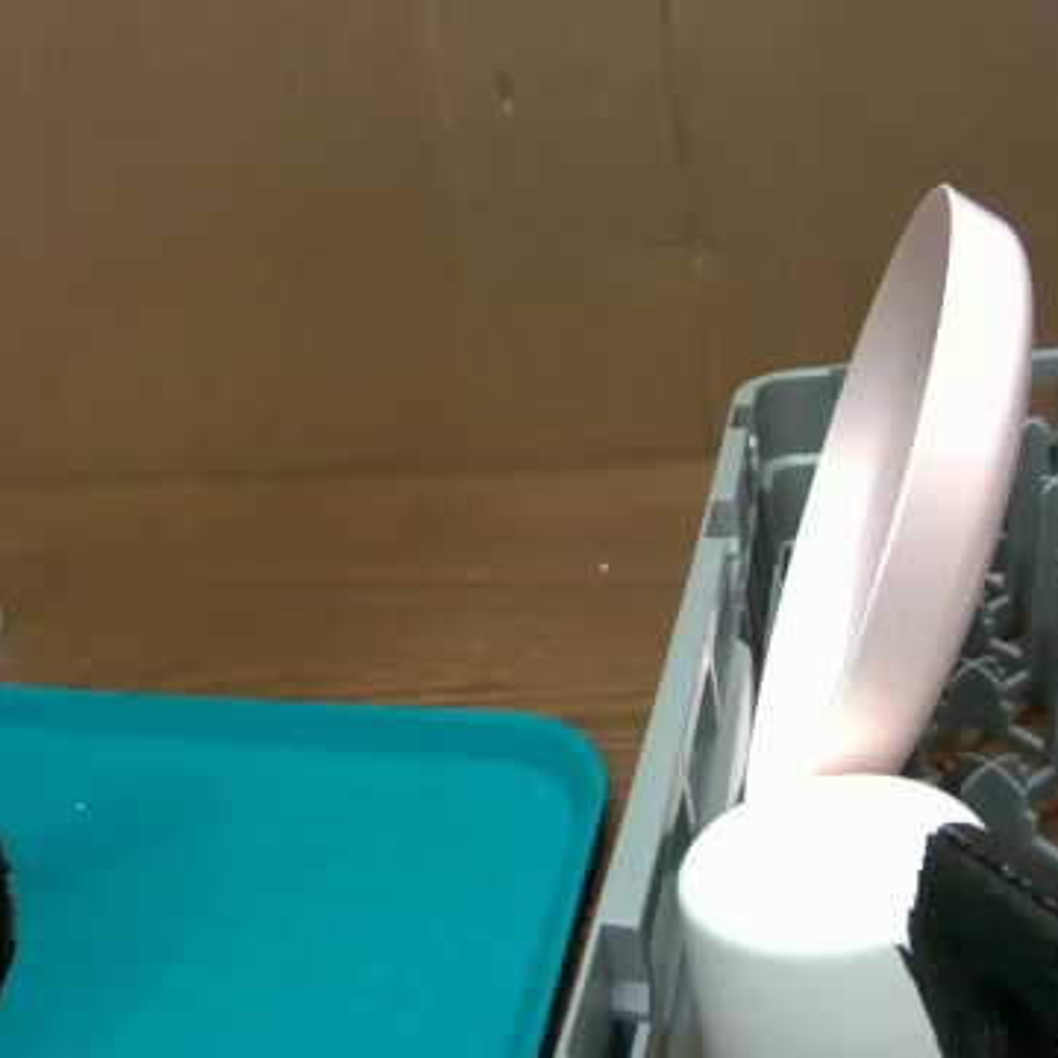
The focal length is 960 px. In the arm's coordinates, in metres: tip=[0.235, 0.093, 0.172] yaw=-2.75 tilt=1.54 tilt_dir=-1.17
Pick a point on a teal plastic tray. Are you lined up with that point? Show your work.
Teal plastic tray: pixel (301, 865)
Spot straight below the gripper: below the image
Offset right in the image ≈ -0.100 m
Offset up in the image ≈ 0.196 m
Image right, in the arm's axes = (cos(yaw), sin(yaw)) = (cos(-2.75), sin(-2.75)) = (-0.924, -0.382)
Image up, in the arm's axes = (-sin(yaw), cos(yaw)) = (0.382, -0.924)
Move = offset right × image right + offset up × image up = -0.100 × (-0.924, -0.382) + 0.196 × (0.382, -0.924) = (0.167, -0.143) m
Goal = tip + move = (0.235, 0.093) + (0.167, -0.143) = (0.402, -0.050) m
Length of the move = √(0.167² + (-0.143)²) = 0.220 m
Lined up (within 0.02 m)? 0.220 ≥ 0.02, so no
